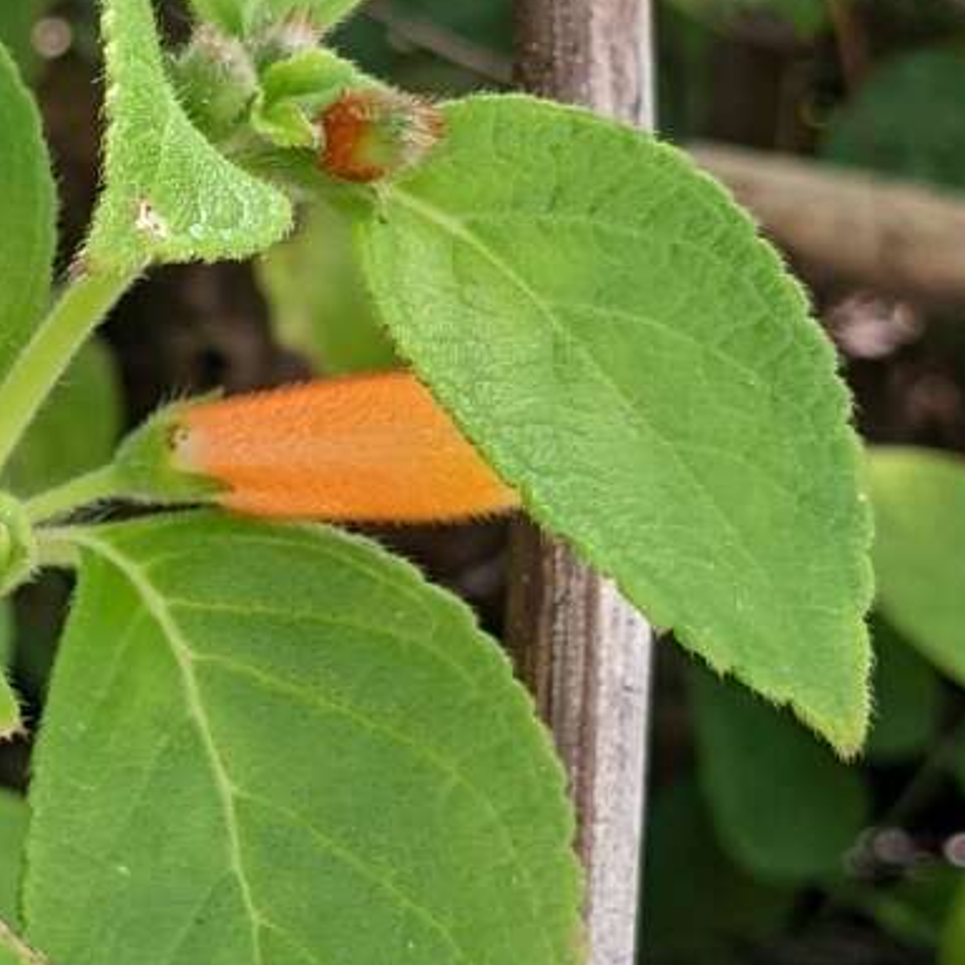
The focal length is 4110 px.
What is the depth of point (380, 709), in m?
0.247
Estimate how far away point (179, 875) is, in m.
0.243
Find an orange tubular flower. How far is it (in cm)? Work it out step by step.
Position in the image: (340, 453)
Edges: (169, 433), (511, 483)
Size in the image = √((511 - 169)² + (483 - 433)²) = 346 px
Physical size ≈ 2.2 cm
Depth = focal length · physical size / size in the image = 4110 · 2.2 / 346 = 26.1 cm
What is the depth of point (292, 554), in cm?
25.4
